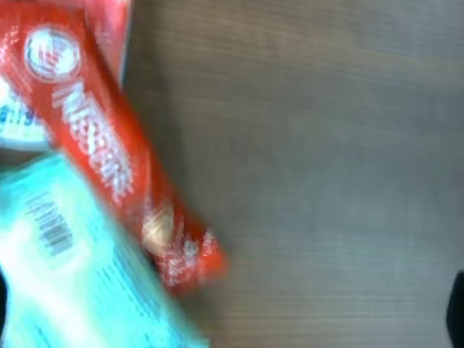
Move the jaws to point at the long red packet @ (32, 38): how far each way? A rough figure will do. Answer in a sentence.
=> Go 0.06 m to the left and 0.04 m up.
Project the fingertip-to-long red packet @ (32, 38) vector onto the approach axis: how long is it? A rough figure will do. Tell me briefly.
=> 0.06 m ahead.
